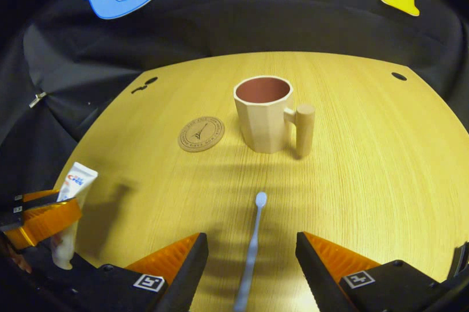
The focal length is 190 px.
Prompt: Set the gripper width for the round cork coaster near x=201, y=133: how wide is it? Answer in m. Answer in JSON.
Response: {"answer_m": 0.090}

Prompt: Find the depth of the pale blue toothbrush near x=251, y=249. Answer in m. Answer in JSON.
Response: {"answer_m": 0.196}

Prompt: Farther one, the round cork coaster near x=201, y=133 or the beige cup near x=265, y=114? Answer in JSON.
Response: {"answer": "round cork coaster"}

